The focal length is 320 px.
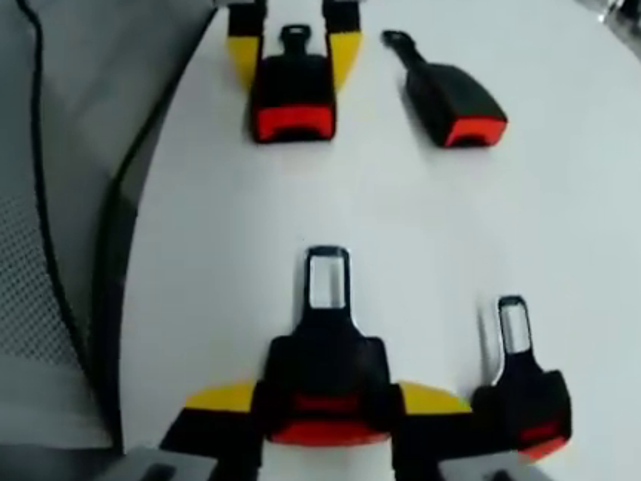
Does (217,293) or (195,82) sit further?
(195,82)

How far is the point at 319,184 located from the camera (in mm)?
174

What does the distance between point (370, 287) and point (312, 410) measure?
0.067 metres

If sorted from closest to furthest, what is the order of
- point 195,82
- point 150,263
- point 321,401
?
point 321,401 < point 150,263 < point 195,82

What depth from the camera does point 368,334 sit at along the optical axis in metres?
0.140

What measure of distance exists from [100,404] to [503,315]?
21.9cm

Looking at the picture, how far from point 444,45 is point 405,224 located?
221 mm

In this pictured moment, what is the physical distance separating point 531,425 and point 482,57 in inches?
12.51

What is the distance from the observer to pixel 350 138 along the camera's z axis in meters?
0.189

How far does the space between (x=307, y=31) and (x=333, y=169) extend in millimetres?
162

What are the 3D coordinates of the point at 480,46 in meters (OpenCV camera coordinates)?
(0.173, -0.211, 0.261)

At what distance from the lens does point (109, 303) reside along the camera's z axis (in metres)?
0.143

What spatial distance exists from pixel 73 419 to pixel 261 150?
0.185m

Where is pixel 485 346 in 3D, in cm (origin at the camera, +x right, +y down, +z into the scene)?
(8.5, 5.3, 13.8)

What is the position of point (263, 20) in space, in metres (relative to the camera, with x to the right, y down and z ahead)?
(-0.034, -0.137, 0.157)

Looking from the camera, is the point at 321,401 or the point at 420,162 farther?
the point at 420,162

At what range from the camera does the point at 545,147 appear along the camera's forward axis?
0.200m

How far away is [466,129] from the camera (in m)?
0.171

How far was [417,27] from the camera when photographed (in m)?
0.266

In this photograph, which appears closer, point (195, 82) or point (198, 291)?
point (198, 291)

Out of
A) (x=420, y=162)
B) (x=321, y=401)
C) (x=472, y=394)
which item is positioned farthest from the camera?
(x=420, y=162)

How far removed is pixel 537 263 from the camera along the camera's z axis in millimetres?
157

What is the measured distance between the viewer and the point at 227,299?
0.145 meters
